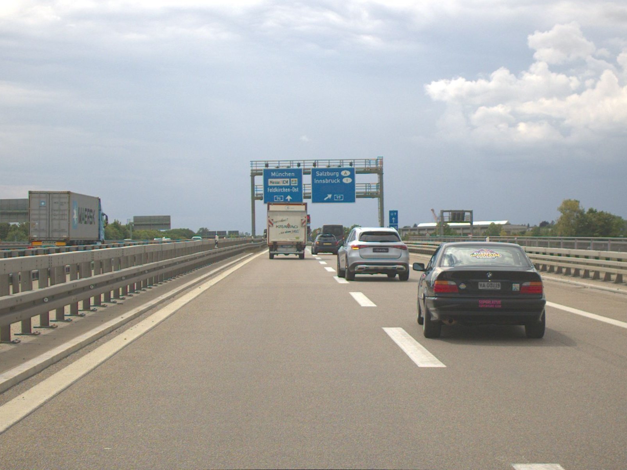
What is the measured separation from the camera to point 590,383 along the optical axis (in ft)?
43.6

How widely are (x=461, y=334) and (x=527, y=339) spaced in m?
1.21

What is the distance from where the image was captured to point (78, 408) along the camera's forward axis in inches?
447

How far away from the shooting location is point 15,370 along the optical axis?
13.5 meters

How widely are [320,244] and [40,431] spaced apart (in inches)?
2492

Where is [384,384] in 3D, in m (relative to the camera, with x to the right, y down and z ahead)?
(0.70, 1.46, 13.18)

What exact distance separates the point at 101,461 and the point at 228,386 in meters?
4.21

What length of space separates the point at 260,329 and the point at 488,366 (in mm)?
6040

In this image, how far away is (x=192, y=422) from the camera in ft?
34.5

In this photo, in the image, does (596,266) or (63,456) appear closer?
(63,456)

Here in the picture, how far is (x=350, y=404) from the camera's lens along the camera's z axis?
38.4ft

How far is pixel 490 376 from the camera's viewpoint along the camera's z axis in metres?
13.8

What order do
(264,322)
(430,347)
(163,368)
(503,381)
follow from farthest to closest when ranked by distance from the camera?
(264,322) → (430,347) → (163,368) → (503,381)

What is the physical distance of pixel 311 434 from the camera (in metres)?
9.98

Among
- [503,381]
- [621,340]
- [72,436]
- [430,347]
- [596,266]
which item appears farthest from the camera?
[596,266]

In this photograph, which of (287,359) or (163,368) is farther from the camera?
(287,359)

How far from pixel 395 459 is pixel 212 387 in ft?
13.5

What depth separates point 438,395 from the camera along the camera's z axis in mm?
12336

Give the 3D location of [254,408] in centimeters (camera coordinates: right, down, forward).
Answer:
(-51, 148, 1154)

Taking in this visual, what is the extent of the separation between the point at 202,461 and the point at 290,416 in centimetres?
217

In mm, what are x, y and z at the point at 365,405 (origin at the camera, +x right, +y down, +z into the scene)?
(447, 1464, 11605)

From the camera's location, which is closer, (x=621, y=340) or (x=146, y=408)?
(x=146, y=408)

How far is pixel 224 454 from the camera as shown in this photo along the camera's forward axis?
29.4 ft
